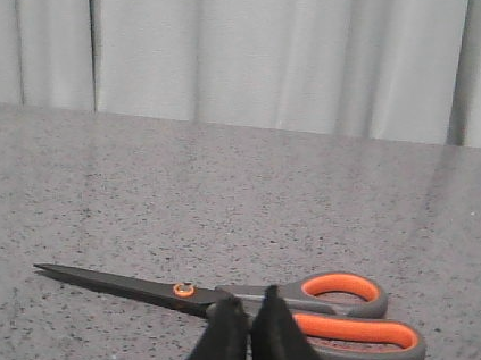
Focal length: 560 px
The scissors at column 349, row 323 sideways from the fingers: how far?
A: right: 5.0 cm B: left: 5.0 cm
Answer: A
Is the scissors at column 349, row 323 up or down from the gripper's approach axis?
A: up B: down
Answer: B
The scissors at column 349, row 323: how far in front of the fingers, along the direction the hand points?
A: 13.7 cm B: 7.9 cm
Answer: A
